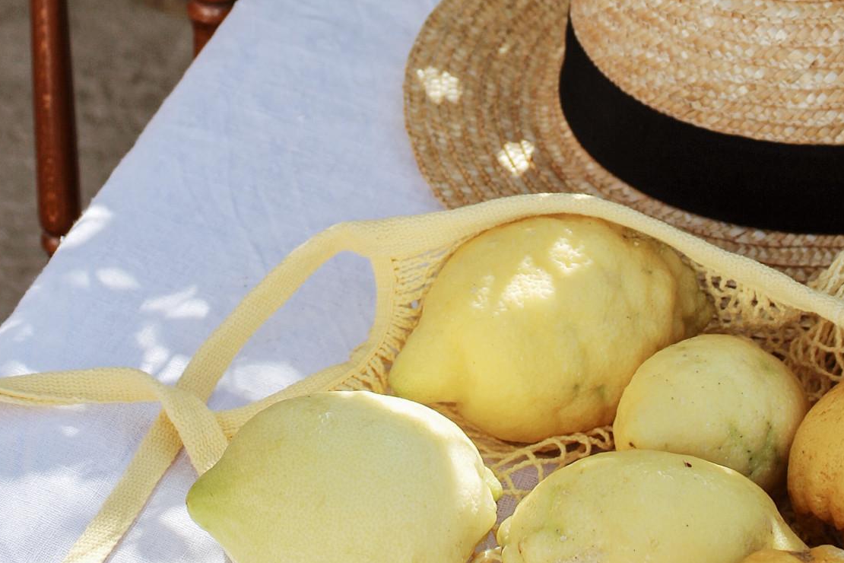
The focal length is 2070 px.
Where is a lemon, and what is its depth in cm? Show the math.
Pixel: (547, 325)
Opposite edges: (391, 381), (692, 272)
Size in the image = sqrt((692 - 391)^2 + (381 - 272)^2) = 320 px
Real size: about 11.5 cm
Distance from the camera = focal length * real size / size in the image = 2070 * 11.5 / 320 = 74.4 cm
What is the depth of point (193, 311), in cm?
84.6
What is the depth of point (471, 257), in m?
0.762
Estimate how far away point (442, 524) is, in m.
0.696
